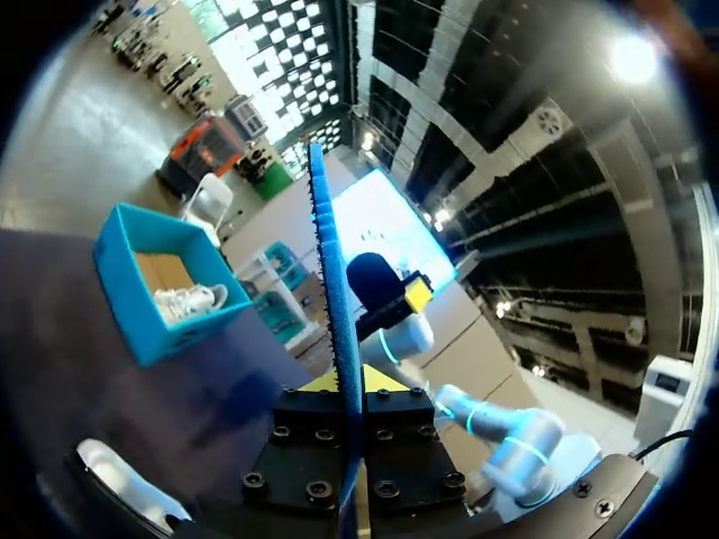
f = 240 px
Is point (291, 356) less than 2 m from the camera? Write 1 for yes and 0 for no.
1
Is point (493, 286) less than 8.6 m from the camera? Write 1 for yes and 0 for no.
1
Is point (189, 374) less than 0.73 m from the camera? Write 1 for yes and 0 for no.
1
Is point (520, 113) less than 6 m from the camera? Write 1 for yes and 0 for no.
1
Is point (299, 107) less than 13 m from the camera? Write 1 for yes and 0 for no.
1
